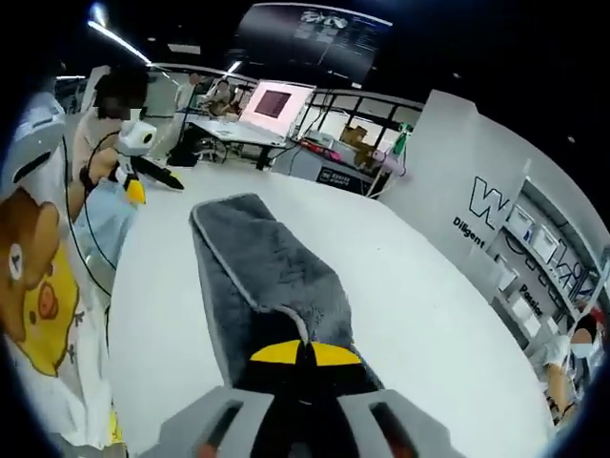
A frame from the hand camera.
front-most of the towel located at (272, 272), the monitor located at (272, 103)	towel
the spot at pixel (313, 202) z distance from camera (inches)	25.5
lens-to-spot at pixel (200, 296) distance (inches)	8.5
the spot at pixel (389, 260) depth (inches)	20.9
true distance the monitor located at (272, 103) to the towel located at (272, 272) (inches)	27.4
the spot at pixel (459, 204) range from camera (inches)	77.3
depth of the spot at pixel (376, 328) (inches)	11.4
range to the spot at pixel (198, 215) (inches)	12.4
